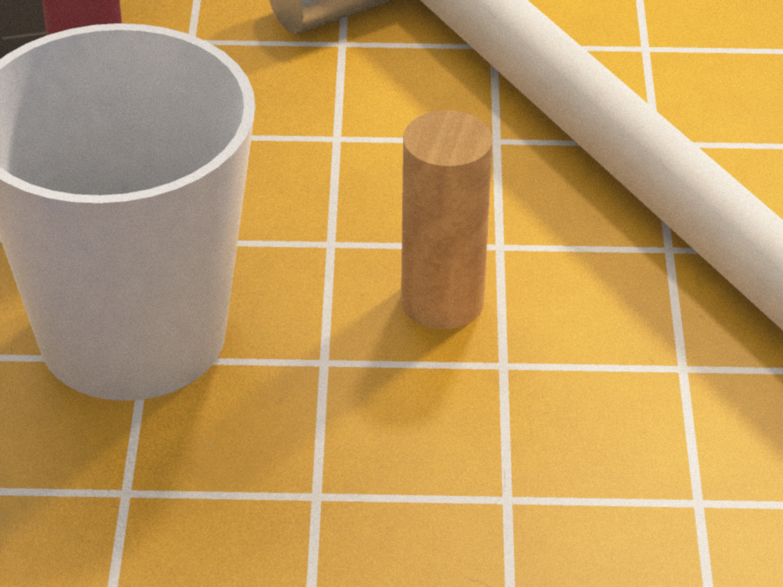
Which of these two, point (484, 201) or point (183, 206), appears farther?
point (484, 201)

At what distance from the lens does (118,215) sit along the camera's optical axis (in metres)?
0.562

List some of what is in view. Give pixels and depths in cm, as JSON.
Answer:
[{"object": "cylinder", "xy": [445, 218], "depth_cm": 61.7}]

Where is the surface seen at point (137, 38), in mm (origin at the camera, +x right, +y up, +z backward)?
(-72, 73, -615)

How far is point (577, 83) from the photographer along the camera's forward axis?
0.697m

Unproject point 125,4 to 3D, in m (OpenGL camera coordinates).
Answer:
(-0.095, 0.103, -0.769)

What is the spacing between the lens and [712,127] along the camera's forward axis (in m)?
0.720

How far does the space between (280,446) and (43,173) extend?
0.106m

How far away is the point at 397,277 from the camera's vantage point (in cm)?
66.4

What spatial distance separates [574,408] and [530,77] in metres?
0.136

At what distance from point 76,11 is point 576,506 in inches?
8.26

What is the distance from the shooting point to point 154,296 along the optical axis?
591 millimetres

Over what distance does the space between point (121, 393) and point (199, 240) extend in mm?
63

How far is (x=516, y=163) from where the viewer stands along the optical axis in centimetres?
70.5

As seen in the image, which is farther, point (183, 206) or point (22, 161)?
point (22, 161)

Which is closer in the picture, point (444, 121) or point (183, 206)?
point (183, 206)

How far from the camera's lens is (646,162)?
0.672m

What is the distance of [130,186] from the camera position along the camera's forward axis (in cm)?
64.3
